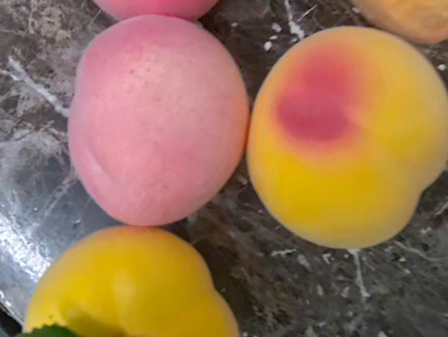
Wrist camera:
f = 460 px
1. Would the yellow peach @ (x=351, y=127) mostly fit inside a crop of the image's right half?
yes
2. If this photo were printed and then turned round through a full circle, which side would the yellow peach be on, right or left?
right
